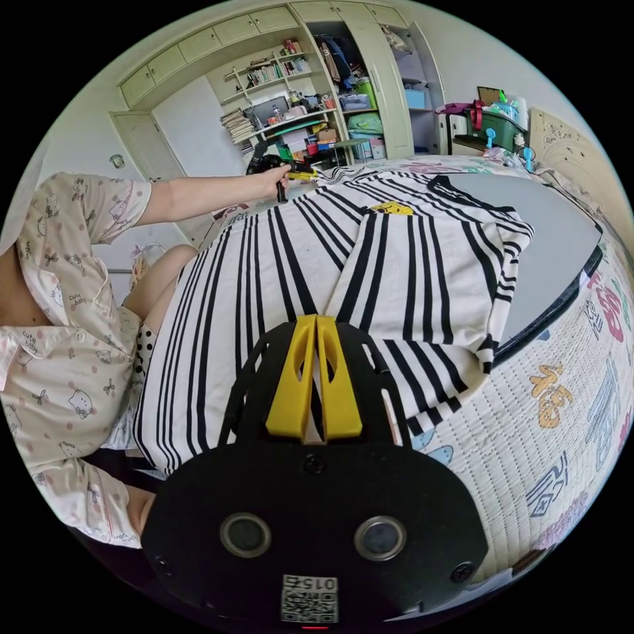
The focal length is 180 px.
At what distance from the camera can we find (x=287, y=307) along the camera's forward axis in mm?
303

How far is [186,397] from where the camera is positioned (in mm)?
260

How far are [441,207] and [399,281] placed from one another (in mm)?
304

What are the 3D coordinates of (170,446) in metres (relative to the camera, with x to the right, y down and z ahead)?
(-0.253, 0.215, 0.214)

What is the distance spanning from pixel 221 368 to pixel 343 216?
441 mm

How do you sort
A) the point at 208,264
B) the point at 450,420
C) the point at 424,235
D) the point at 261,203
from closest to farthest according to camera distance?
the point at 450,420
the point at 424,235
the point at 208,264
the point at 261,203

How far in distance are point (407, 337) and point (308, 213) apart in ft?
1.559

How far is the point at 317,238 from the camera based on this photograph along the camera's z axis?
1.318 feet

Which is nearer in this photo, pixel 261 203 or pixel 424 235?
pixel 424 235

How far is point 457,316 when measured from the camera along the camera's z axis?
0.199m

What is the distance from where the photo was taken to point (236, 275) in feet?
1.366

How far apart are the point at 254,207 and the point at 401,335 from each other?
882 millimetres

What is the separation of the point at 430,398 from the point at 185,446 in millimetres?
352

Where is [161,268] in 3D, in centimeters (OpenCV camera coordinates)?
(-65.8, -22.4, 60.1)

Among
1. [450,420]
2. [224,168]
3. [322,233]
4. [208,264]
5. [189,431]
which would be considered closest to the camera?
[450,420]

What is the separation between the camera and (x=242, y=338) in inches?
11.55

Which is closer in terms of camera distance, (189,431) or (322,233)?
(189,431)

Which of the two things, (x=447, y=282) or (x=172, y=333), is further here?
(x=172, y=333)

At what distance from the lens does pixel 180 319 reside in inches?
15.74

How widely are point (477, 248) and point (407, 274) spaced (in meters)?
0.158

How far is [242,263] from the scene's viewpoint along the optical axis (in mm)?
438

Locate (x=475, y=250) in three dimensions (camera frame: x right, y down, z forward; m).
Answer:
(0.279, -0.125, 0.243)

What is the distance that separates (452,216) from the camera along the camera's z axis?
1.053 ft
